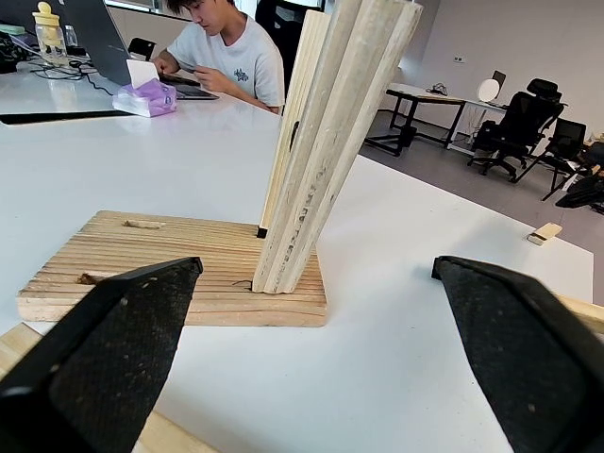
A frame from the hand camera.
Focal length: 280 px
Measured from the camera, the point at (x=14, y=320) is 8.4 in away.
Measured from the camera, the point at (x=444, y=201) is 22.8 in away.
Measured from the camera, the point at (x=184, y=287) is 3.4 in away.
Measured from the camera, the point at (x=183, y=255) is 10.7 in away.
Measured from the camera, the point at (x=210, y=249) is 11.3 in away.
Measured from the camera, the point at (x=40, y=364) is 1.9 in away.
